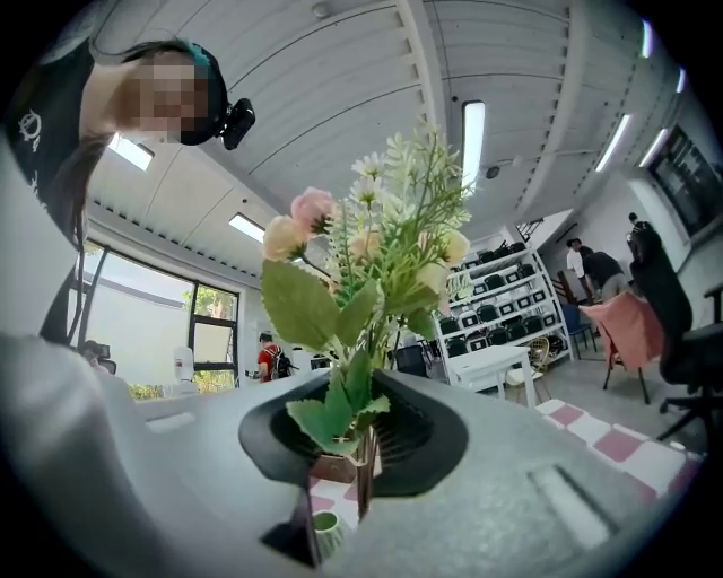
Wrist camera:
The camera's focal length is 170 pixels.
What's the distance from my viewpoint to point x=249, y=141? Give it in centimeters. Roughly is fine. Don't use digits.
One hundred twelve centimetres.
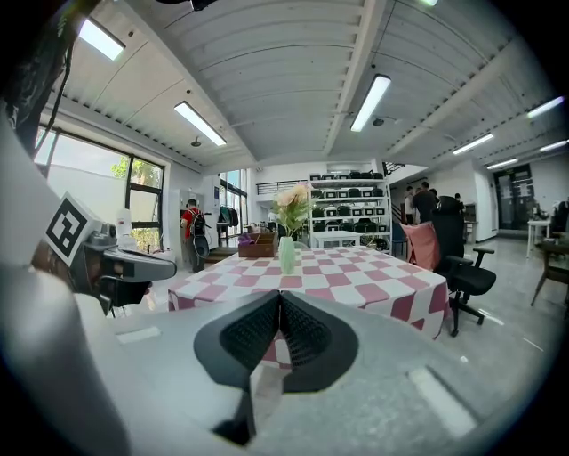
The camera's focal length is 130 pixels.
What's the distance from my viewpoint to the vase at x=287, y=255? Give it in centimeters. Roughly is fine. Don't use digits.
Forty-two centimetres.
